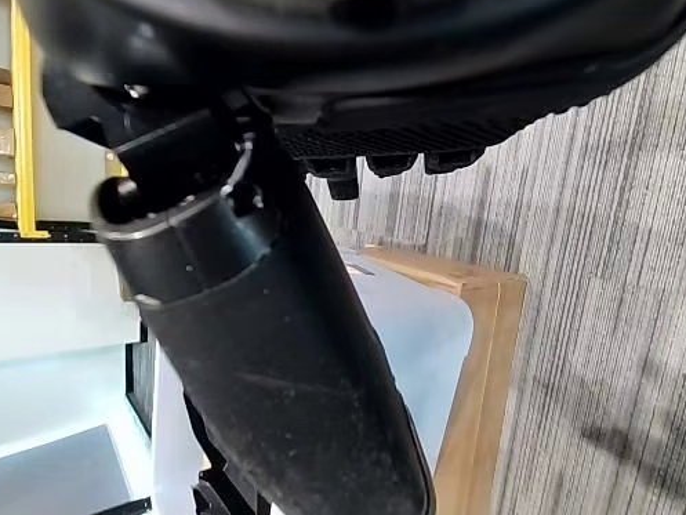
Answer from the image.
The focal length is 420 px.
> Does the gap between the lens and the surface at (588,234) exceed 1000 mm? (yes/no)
No.
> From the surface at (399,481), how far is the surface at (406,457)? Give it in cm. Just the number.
0.5
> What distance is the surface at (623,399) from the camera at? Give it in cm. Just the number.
57.9
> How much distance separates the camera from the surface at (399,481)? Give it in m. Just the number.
0.085
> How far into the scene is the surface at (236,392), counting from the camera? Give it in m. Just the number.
0.069
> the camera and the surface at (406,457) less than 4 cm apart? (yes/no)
No.
